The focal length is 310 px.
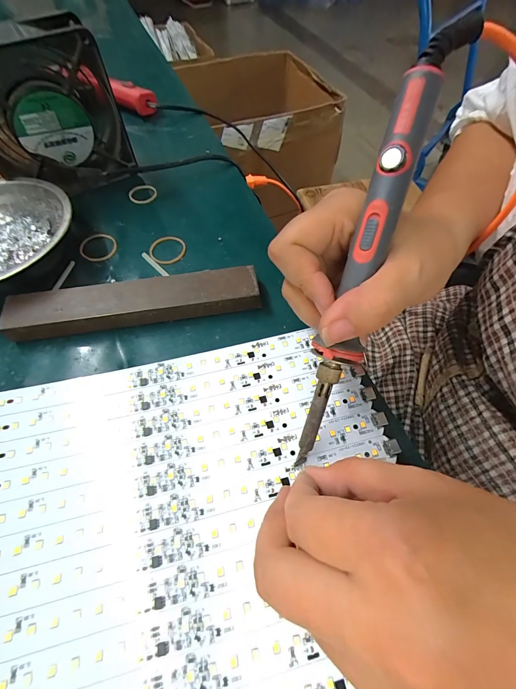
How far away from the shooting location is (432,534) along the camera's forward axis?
95mm

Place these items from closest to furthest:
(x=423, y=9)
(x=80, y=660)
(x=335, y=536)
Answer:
1. (x=335, y=536)
2. (x=80, y=660)
3. (x=423, y=9)

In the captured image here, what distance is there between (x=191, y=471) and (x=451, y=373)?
0.738 feet

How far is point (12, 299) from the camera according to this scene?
0.770 feet

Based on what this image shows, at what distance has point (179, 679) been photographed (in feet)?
0.46

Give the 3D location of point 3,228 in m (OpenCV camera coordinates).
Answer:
(-0.238, -0.109, 0.289)

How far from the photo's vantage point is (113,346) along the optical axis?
234 millimetres

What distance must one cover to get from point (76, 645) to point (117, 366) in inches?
5.90

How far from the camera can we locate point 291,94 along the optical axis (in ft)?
3.41

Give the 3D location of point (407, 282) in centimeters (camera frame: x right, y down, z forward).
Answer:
(7.0, -2.9, 14.5)

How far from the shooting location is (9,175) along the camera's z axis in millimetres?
288

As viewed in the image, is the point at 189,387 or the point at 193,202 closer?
the point at 189,387

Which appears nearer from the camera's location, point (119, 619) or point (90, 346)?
point (119, 619)

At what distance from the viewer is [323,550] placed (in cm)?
10.9

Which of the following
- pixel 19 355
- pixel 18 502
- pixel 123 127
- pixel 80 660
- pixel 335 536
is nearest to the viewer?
pixel 335 536

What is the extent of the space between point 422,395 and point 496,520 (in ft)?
0.70

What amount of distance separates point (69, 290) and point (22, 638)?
204mm

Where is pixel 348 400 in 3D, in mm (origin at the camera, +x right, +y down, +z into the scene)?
(59, 36, 201)

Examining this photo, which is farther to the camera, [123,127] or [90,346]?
[123,127]

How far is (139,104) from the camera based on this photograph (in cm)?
39.0

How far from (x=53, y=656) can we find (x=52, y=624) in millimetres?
12

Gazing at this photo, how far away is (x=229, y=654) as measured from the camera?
0.468ft

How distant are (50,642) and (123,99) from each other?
524 millimetres
